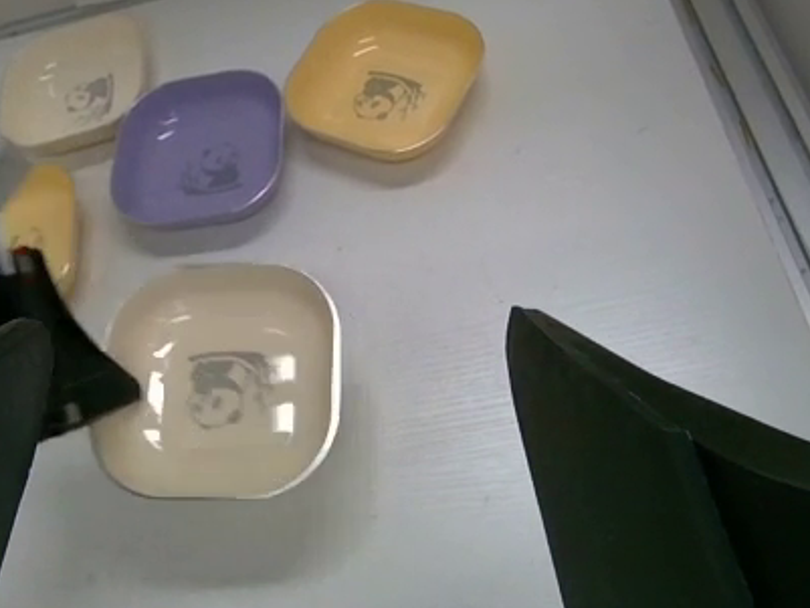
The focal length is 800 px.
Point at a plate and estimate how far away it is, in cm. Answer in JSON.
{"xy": [263, 415], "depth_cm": 47.8}
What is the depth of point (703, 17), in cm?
62.5
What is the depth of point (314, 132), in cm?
62.4
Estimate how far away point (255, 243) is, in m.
0.612
